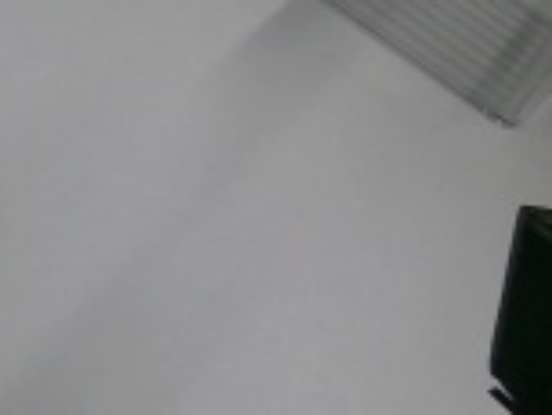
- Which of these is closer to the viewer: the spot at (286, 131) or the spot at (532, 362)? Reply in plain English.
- The spot at (532, 362) is nearer.
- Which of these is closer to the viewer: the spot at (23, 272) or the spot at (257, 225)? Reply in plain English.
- The spot at (23, 272) is nearer.
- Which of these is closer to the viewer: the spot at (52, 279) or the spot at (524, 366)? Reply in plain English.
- The spot at (524, 366) is nearer.
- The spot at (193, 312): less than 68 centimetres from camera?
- yes
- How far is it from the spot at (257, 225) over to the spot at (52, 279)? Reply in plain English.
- Approximately 8.5 centimetres.
